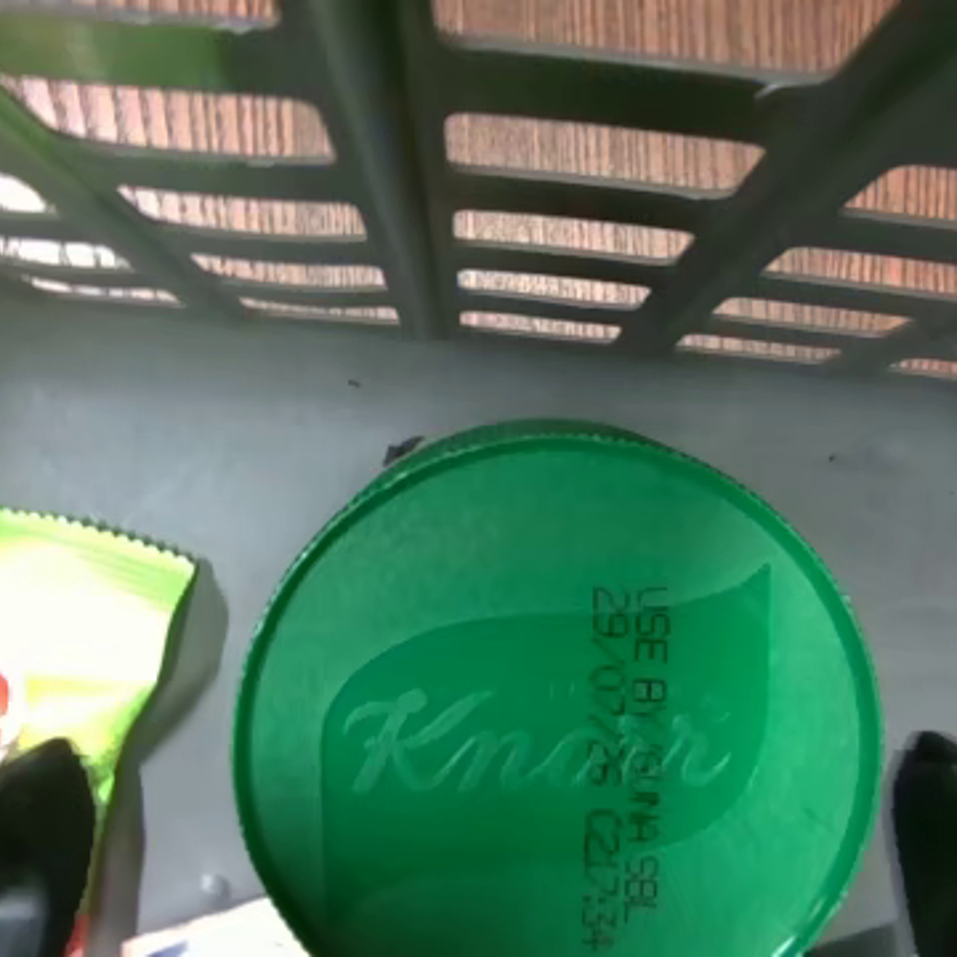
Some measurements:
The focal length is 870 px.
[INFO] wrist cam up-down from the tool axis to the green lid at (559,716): 13 mm up
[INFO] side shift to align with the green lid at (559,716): 7 mm to the right
